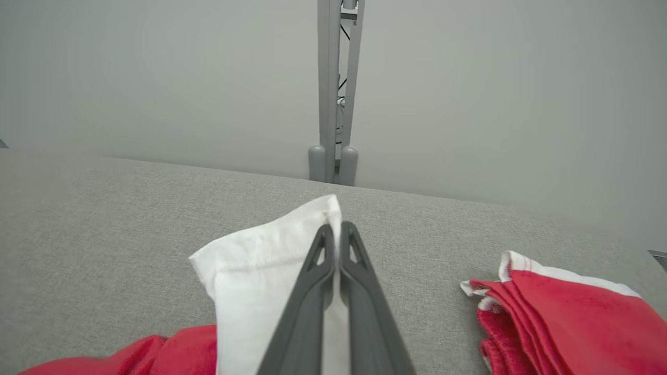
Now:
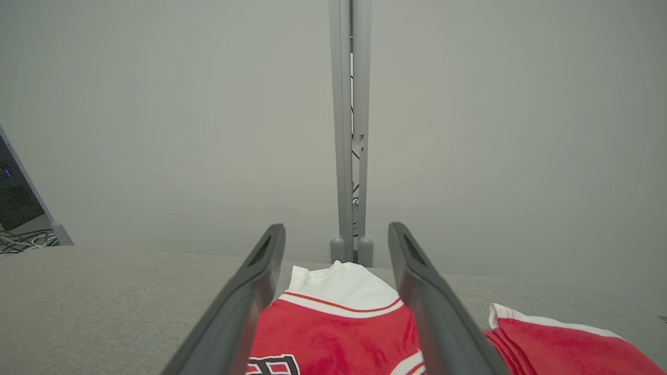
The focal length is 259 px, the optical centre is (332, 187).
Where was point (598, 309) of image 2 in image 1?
[607, 251]
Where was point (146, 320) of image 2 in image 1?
[61, 251]
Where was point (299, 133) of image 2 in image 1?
out of view
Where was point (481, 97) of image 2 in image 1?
out of view
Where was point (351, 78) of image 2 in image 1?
out of view
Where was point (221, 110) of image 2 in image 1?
out of view
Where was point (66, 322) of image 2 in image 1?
out of view
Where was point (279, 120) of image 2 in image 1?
out of view
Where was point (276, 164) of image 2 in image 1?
[239, 46]
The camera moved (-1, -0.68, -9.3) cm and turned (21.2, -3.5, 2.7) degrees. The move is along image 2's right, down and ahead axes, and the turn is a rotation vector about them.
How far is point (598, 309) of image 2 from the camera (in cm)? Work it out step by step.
Same point in image 1: (607, 251)
Lens distortion: too large to triangulate
Depth by eye ≈ 30.3 cm
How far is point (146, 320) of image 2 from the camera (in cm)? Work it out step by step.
Same point in image 1: (61, 251)
Lens distortion: too large to triangulate
Depth by eye ≈ 28.8 cm
